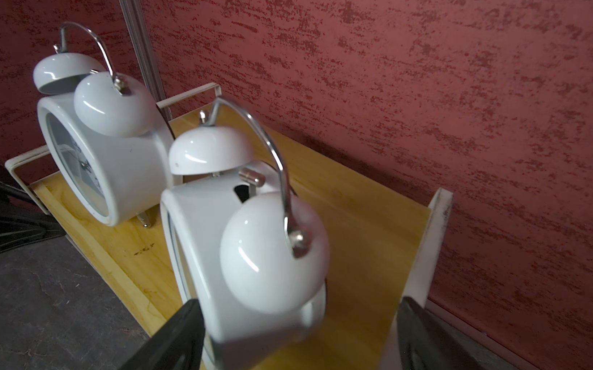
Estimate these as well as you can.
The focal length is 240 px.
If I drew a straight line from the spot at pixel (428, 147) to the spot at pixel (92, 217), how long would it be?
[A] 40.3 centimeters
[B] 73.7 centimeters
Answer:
[A] 40.3 centimeters
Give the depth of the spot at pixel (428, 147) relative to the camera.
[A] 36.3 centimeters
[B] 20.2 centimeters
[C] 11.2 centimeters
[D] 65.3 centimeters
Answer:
[A] 36.3 centimeters
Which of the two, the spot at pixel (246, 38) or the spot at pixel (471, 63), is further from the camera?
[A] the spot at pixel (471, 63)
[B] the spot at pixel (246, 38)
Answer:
[B] the spot at pixel (246, 38)
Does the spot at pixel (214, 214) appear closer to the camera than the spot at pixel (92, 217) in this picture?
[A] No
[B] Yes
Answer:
[B] Yes
